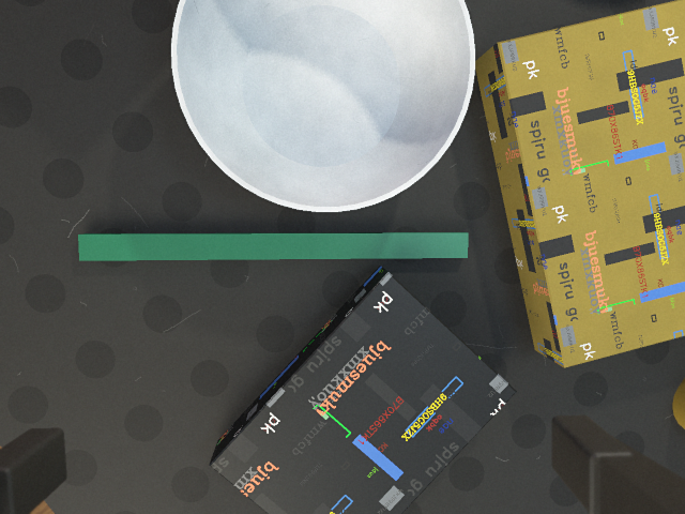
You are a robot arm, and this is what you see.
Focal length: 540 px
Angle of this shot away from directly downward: 7°
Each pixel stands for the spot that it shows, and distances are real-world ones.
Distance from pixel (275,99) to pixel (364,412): 16.6 cm
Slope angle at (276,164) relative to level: 49°
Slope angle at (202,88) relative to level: 68°
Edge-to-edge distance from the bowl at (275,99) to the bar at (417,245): 2.4 cm
